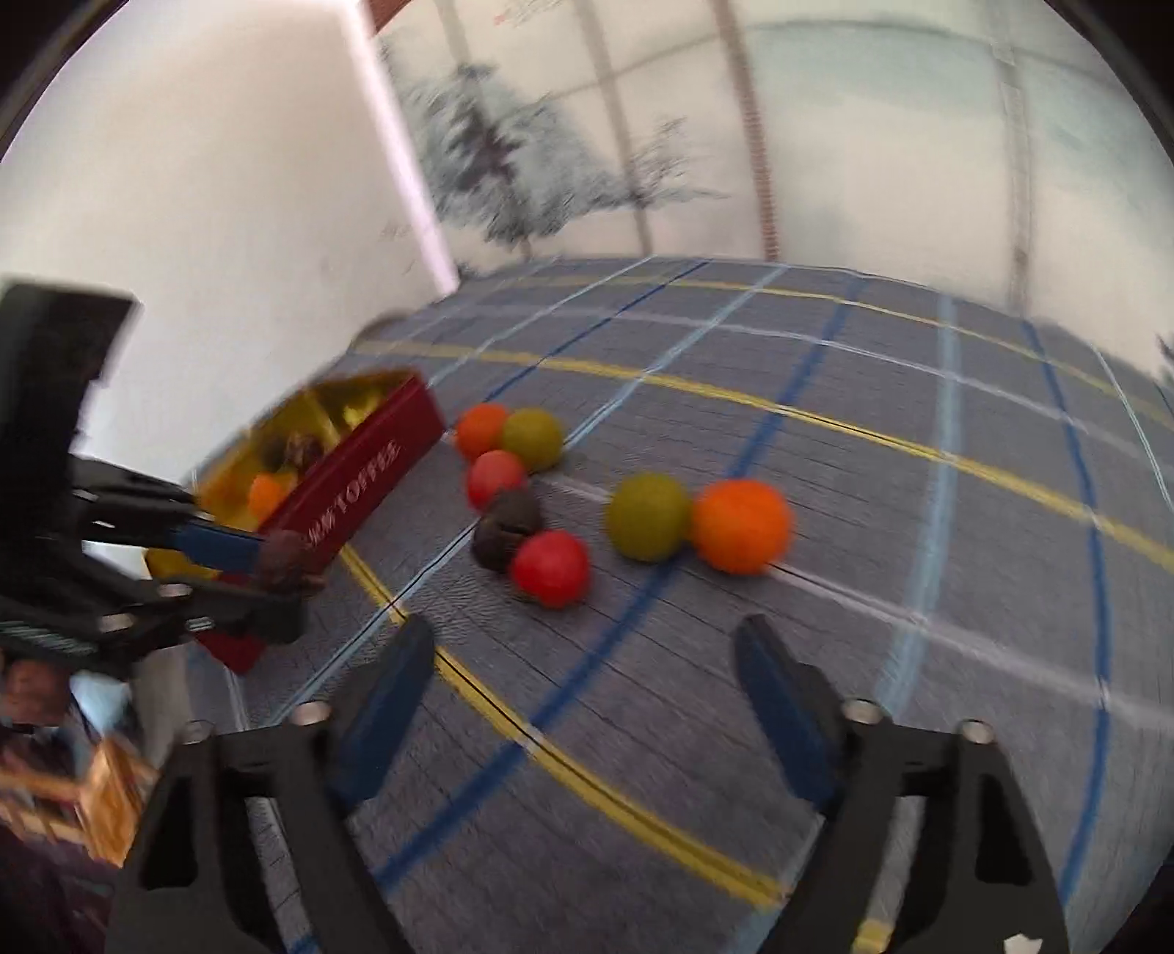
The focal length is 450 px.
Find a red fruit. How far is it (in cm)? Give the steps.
Location: (552, 564)
Edge pixels: (521, 545), (586, 589)
Apparent span = sqrt((586 - 521)^2 + (589 - 545)^2) = 78 px
Real span: about 3.1 cm
Distance = focal length * real span / apparent span = 450 * 3.1 / 78 = 17.9 cm
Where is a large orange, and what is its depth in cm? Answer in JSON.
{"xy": [739, 518], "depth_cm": 15.8}
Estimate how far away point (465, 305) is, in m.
0.62
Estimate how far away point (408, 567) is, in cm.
22.3
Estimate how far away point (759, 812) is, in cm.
10.5
